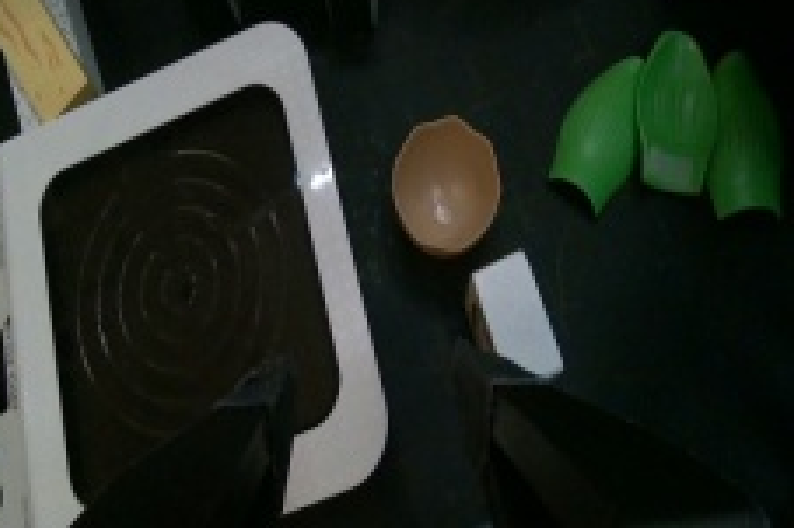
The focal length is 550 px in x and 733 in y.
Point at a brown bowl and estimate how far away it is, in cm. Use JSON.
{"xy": [449, 187], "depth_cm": 23.4}
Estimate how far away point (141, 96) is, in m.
0.243
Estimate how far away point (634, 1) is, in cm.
25.4
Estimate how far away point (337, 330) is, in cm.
21.4
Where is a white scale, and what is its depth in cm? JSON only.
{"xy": [159, 270], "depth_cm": 23.1}
